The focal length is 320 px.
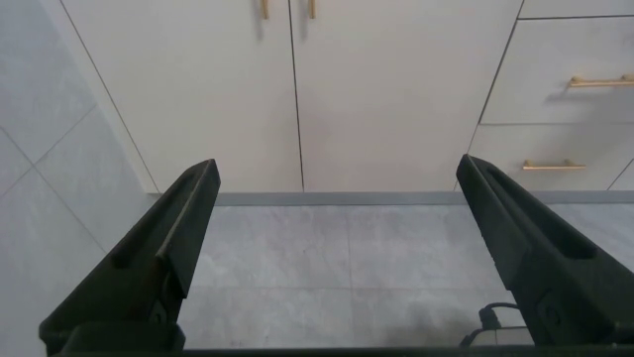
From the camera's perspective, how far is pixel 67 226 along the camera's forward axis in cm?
63.9

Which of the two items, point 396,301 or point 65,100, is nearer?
point 65,100

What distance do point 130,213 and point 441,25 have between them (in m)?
0.856

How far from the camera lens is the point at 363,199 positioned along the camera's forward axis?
104.4 cm

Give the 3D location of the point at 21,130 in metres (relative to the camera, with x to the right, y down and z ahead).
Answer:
(-0.500, -0.087, 0.543)

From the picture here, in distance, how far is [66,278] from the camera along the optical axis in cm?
63.3

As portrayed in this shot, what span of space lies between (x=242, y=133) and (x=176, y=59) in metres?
0.215

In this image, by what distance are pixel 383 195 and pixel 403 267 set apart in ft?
0.795

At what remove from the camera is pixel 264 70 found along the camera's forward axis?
2.211 feet

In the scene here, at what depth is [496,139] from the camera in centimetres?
79.7

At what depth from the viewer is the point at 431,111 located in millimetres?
743

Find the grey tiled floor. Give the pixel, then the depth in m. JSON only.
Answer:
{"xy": [327, 268], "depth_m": 0.895}

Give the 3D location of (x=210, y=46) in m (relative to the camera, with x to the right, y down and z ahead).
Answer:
(-0.207, -0.268, 0.636)

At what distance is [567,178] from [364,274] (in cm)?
63.2

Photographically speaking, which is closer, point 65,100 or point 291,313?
point 65,100

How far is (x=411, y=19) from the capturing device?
598 mm

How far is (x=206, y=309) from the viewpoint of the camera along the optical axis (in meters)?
0.812
